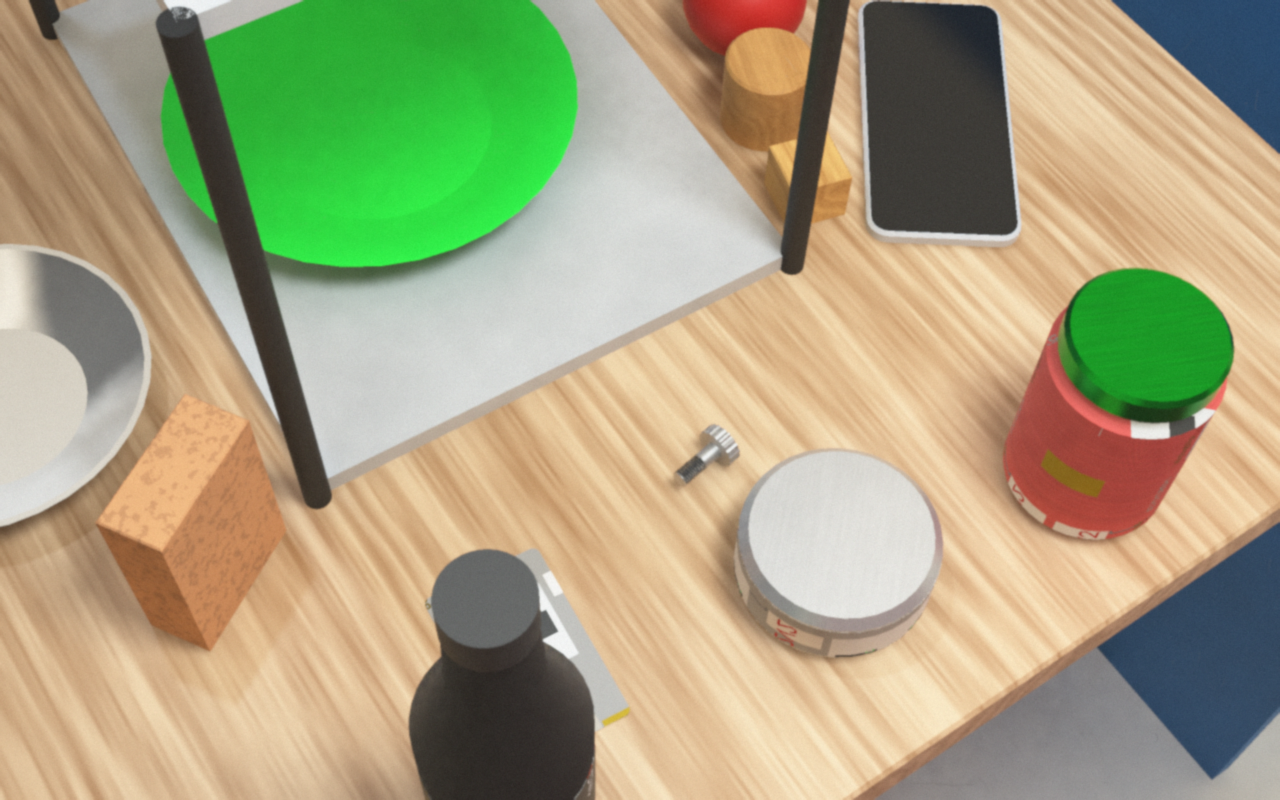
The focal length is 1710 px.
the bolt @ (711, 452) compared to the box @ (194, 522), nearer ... the box
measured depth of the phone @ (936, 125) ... 85.5 cm
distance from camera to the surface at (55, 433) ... 75.8 cm
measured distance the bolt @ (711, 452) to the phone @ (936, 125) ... 22.5 cm
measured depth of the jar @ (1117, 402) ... 65.5 cm
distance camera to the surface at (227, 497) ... 66.8 cm
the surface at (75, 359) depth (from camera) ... 77.8 cm
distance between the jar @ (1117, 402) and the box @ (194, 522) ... 35.4 cm
